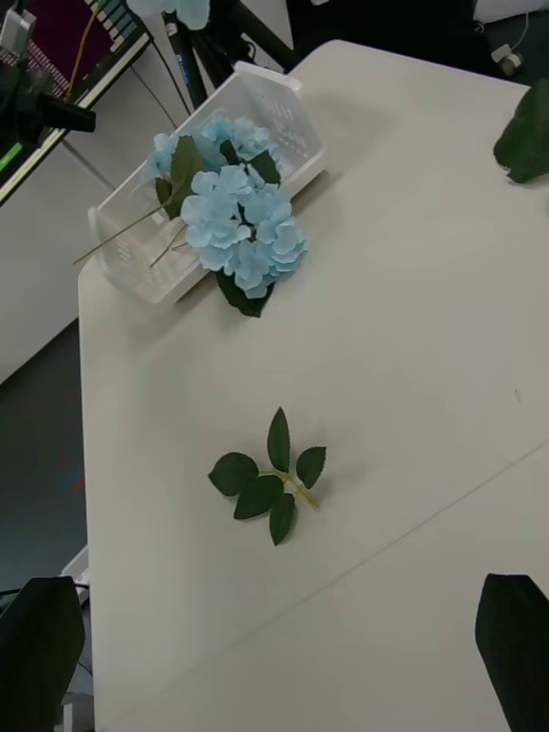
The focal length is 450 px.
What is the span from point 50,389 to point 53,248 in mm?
790

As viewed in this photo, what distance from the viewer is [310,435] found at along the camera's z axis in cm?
43.3

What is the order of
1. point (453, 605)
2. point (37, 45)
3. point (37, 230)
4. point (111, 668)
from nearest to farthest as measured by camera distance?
point (453, 605) → point (111, 668) → point (37, 45) → point (37, 230)

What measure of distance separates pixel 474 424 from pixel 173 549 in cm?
31.3

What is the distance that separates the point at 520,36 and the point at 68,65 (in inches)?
70.31

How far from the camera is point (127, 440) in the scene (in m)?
0.59

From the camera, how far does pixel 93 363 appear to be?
2.489ft

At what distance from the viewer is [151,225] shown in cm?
84.0

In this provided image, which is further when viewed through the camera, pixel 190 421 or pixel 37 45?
pixel 37 45

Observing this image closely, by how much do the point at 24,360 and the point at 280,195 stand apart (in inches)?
111.06

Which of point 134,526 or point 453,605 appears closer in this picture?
point 453,605

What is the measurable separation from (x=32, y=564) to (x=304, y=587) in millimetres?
1871

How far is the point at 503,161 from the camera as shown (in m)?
0.47

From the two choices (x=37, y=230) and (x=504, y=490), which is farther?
(x=37, y=230)

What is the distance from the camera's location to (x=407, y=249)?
48.4cm

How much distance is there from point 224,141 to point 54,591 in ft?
2.29

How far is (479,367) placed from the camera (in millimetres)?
370

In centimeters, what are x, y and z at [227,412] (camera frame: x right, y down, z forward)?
(-4.8, 5.1, 51.5)

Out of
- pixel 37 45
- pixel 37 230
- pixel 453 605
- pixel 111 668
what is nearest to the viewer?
pixel 453 605

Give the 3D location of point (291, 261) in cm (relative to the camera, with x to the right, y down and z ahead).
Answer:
(2.8, -13.4, 56.8)

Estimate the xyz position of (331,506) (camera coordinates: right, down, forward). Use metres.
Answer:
(0.053, 0.118, 0.383)

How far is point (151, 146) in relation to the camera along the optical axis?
2281 millimetres

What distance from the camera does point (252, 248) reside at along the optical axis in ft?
1.83
